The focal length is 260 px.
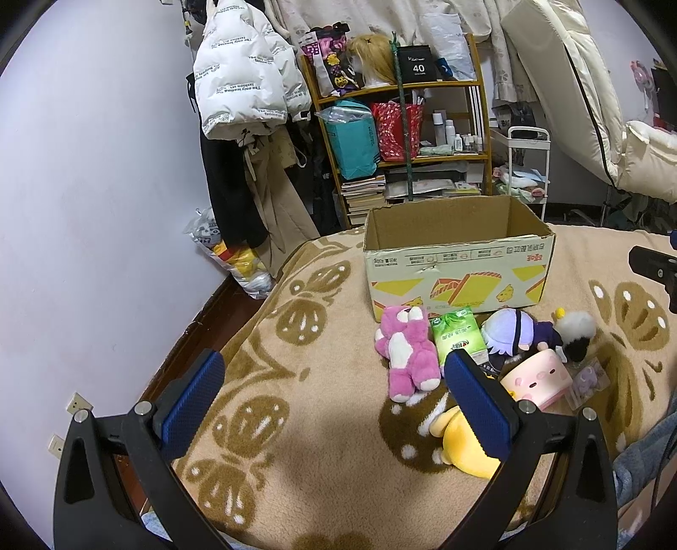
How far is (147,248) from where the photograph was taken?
83.2 centimetres

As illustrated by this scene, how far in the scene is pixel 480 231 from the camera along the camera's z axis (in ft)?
1.26

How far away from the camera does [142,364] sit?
78.5 centimetres

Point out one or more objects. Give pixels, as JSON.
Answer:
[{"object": "lilac wall", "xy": [85, 211]}]

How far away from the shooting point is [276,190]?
1.03 m

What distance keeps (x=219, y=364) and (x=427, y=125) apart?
1215 millimetres

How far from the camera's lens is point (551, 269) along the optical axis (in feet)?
1.09

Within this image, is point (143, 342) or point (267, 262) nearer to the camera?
point (143, 342)

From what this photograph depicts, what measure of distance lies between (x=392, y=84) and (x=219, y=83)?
65.5cm

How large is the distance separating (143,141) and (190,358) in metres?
0.96

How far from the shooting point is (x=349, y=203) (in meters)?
1.12

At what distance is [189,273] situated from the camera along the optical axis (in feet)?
3.41

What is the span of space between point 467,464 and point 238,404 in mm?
287

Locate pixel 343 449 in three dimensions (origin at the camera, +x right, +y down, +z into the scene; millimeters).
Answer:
(9, 181, 229)

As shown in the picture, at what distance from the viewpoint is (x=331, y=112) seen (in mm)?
863

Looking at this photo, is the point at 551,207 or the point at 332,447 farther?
the point at 551,207

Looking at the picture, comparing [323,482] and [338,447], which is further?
[338,447]

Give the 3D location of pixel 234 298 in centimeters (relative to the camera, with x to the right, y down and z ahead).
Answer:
(-51.9, 11.8, 128.3)
